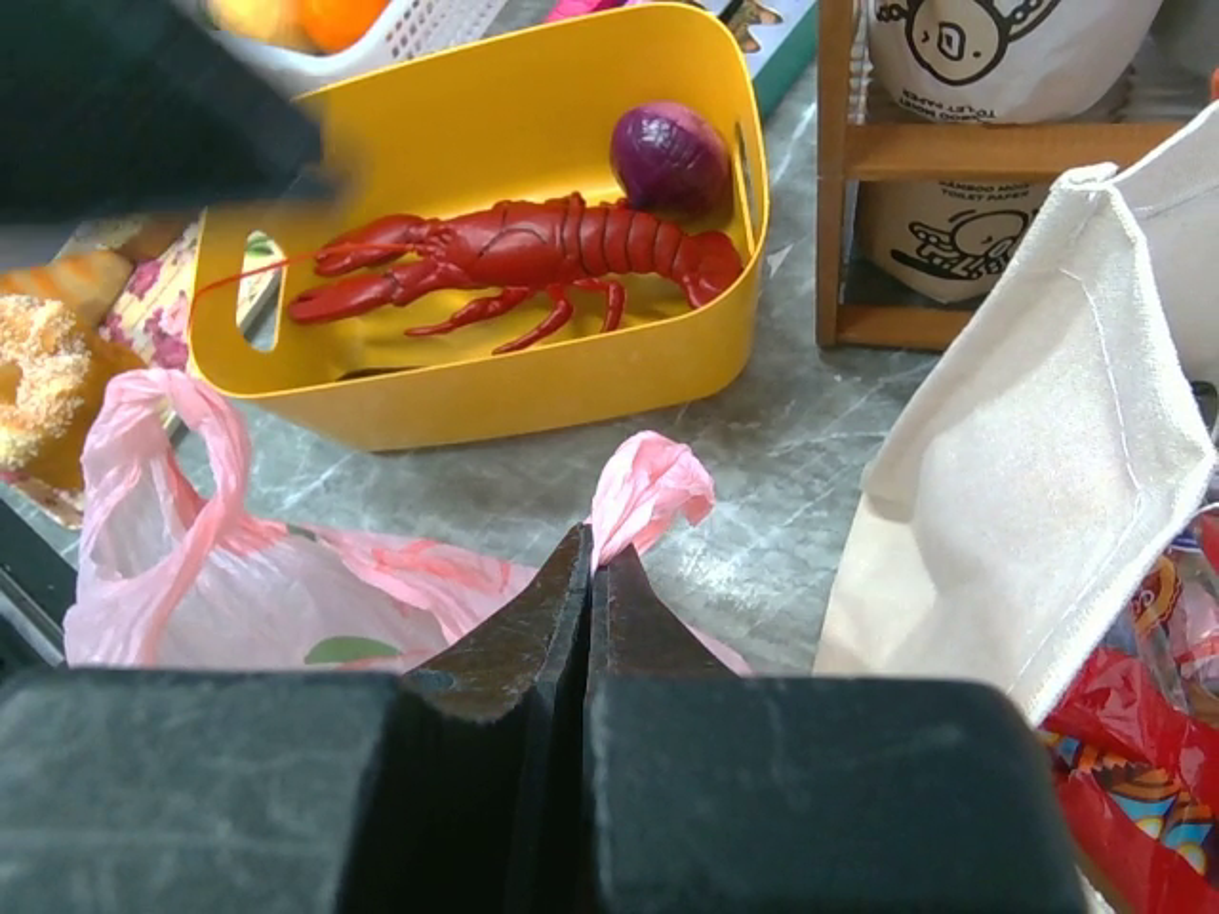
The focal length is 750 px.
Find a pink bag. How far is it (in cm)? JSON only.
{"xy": [187, 585], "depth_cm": 29.5}
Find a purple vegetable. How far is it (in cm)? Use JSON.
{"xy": [671, 160], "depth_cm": 43.3}
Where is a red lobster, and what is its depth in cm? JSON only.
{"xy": [522, 248], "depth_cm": 42.7}
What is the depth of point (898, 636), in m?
0.338
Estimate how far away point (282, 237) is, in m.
0.486
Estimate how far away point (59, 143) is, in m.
0.144
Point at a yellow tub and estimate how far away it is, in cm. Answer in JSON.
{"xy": [467, 128], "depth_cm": 46.9}
